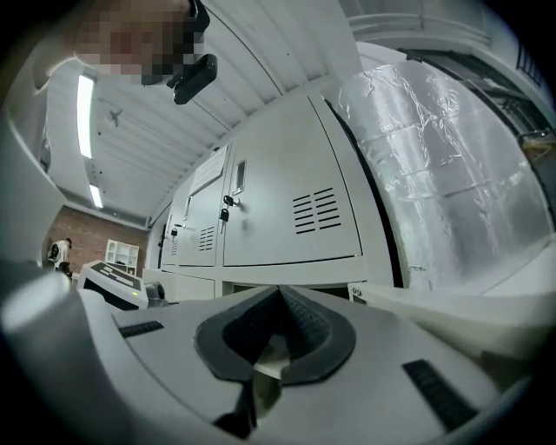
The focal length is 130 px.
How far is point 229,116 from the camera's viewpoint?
1135mm

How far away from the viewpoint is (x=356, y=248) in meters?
0.144

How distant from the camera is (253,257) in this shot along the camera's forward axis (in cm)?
22.5

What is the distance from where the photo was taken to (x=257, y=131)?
1.112 feet

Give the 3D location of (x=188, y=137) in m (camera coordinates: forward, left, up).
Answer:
(1.273, 1.135, 1.050)

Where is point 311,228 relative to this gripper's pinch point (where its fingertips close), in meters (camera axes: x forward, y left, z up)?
(0.077, -0.053, 0.044)

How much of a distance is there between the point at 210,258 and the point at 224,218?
11.9 centimetres

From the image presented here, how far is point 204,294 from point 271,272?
0.210 metres

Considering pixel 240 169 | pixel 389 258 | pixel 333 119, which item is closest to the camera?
pixel 389 258

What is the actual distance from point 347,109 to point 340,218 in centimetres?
33.0

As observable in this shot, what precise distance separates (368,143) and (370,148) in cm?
1.3

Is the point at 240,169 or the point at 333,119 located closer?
the point at 333,119

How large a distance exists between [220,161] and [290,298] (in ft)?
1.536

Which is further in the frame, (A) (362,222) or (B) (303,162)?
(B) (303,162)

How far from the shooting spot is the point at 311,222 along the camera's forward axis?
0.186 meters

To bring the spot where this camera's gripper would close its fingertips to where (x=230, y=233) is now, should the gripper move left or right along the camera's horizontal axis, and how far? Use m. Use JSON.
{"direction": "left", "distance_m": 0.099}

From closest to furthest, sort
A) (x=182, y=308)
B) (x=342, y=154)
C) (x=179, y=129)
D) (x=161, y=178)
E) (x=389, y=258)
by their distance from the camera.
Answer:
1. (x=182, y=308)
2. (x=389, y=258)
3. (x=342, y=154)
4. (x=179, y=129)
5. (x=161, y=178)

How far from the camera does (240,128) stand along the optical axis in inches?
46.78

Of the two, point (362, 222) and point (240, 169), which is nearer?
point (362, 222)

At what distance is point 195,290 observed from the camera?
0.968 feet

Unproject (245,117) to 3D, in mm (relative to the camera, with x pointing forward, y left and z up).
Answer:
(1177, 366, 1128)

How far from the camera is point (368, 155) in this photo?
0.219m

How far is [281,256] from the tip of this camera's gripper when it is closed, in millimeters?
91

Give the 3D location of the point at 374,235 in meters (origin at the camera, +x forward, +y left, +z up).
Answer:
(0.136, -0.114, -0.016)

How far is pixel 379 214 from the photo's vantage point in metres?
0.138

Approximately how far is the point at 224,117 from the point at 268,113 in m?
1.257

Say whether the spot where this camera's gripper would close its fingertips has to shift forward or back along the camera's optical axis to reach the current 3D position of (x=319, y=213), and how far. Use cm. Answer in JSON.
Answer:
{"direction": "forward", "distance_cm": 7.6}
